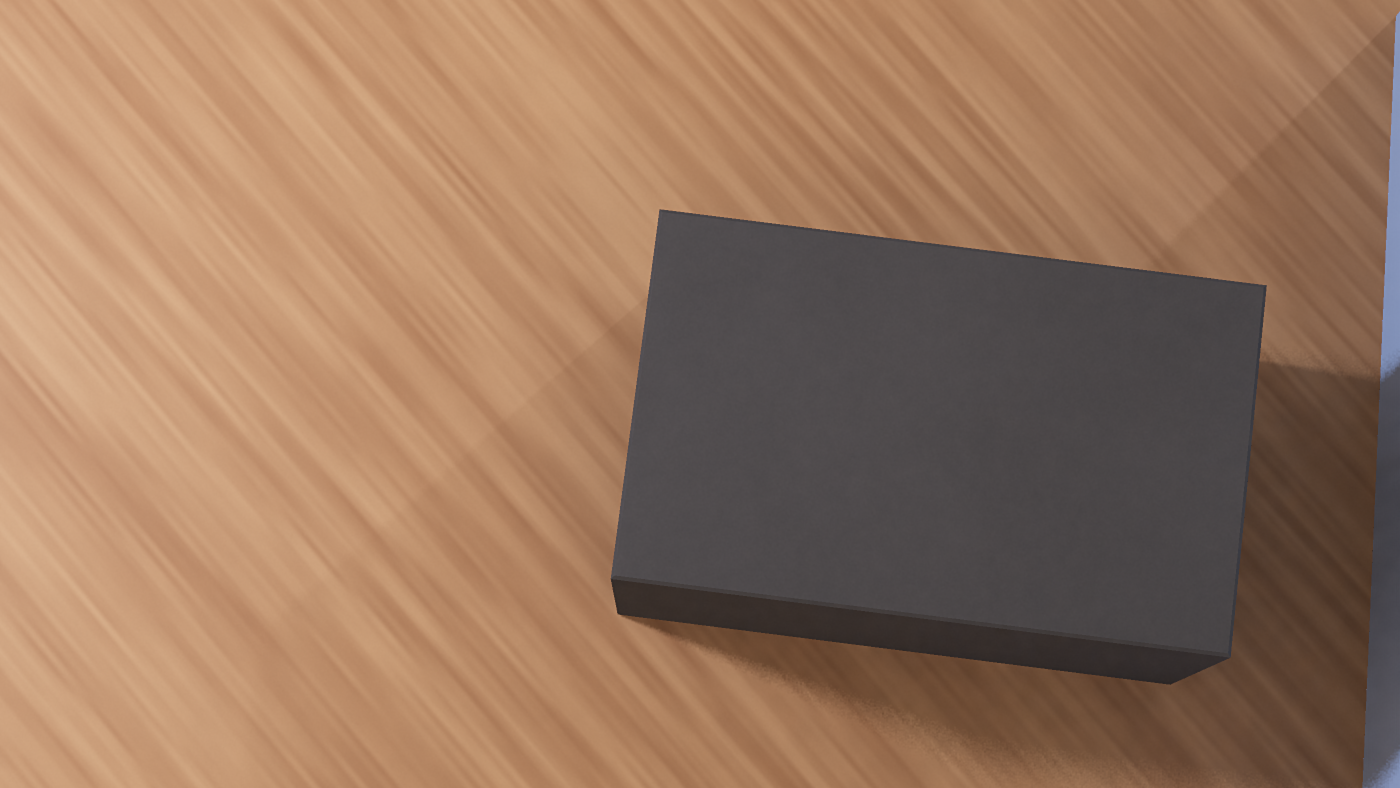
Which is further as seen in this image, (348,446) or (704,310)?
(348,446)

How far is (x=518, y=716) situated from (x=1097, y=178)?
198mm

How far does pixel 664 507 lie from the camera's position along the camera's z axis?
26.31 inches

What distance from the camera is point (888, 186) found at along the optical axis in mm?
767

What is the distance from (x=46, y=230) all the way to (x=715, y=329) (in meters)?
0.19

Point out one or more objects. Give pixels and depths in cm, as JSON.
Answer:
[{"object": "box", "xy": [939, 449], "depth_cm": 67.1}]

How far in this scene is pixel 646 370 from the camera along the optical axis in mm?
673

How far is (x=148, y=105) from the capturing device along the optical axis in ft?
2.52

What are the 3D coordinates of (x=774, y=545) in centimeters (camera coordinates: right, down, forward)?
(1.6, 3.3, 66.7)

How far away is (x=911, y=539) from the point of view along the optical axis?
0.67 m

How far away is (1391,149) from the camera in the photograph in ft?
2.52

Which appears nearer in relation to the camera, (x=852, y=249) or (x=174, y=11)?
(x=852, y=249)

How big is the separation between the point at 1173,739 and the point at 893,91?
17.7cm

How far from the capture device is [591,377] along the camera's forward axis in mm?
758

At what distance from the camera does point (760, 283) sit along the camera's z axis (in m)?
0.68

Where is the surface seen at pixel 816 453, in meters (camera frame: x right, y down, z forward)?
(0.026, 0.013, 0.671)

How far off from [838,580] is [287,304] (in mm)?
175
